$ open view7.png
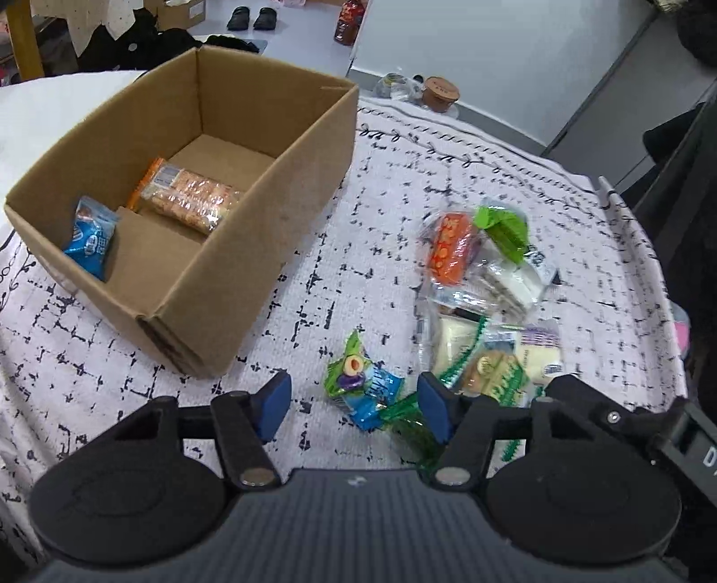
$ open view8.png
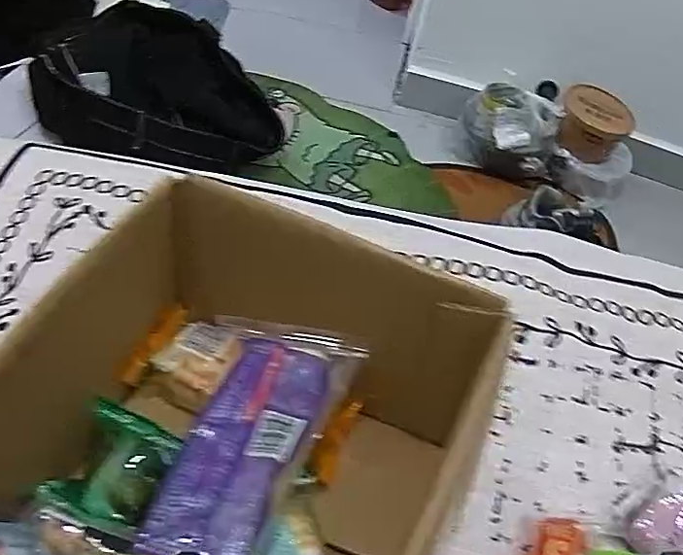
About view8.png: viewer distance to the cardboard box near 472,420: 22.1 centimeters
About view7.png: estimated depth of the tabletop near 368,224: 26.2 centimeters
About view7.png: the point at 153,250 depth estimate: 20.4 centimeters
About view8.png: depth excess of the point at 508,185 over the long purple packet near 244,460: 96.5 centimeters
